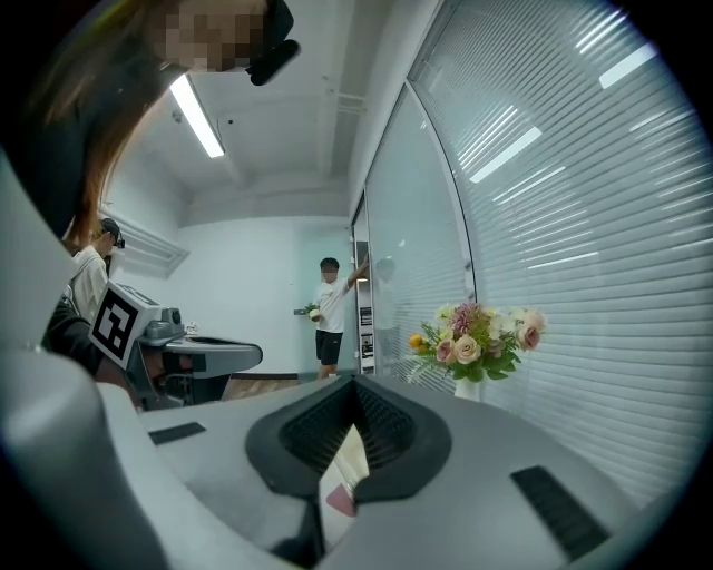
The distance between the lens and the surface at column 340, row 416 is 0.09 m.
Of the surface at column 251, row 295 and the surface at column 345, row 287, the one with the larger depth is the surface at column 251, row 295.
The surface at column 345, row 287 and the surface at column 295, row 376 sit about 1.49 m from each other.
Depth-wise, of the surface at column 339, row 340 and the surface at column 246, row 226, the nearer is the surface at column 339, row 340.
